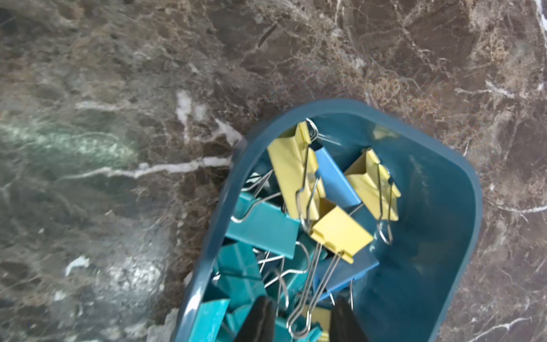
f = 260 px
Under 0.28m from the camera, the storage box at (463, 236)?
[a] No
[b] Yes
b
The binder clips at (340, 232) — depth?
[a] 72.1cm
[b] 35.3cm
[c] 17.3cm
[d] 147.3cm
c
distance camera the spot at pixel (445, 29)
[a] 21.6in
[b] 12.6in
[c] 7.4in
c
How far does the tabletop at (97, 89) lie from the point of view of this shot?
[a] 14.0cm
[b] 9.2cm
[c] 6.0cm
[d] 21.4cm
a
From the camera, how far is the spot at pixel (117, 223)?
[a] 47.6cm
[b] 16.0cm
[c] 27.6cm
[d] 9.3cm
b
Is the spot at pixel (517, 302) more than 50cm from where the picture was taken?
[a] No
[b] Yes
a
